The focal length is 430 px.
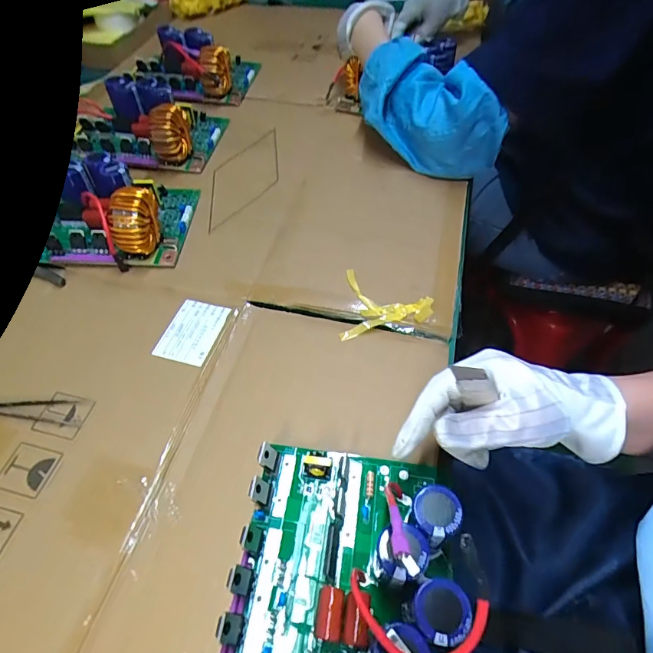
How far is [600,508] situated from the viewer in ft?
1.220

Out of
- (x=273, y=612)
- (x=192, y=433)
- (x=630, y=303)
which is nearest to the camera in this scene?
(x=273, y=612)

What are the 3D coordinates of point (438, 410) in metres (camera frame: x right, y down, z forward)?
(0.073, 0.055, 0.283)

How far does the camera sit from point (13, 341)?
407mm

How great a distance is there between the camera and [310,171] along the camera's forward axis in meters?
0.557

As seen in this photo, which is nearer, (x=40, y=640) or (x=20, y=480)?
(x=40, y=640)

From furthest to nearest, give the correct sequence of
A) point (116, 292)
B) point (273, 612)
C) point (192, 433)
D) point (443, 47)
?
point (443, 47) → point (116, 292) → point (192, 433) → point (273, 612)

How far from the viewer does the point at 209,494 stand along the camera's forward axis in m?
0.321

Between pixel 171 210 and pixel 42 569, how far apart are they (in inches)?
14.61

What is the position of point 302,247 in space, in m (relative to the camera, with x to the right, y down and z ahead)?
(-0.027, -0.087, 0.478)

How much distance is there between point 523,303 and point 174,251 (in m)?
0.596

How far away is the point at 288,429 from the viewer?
344 millimetres

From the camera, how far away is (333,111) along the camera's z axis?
0.643m

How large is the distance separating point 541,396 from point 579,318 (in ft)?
1.886

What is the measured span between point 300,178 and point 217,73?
0.749ft

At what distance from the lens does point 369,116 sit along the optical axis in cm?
53.3

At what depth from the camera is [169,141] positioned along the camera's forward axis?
1.728 feet

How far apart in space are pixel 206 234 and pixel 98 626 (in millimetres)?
363

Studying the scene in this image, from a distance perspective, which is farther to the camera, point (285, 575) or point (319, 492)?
point (319, 492)

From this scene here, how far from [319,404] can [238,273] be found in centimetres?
16.8

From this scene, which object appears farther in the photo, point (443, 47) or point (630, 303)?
point (630, 303)

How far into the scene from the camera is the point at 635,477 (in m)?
0.395

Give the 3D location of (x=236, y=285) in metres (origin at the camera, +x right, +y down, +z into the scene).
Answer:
(-0.091, -0.042, 0.439)
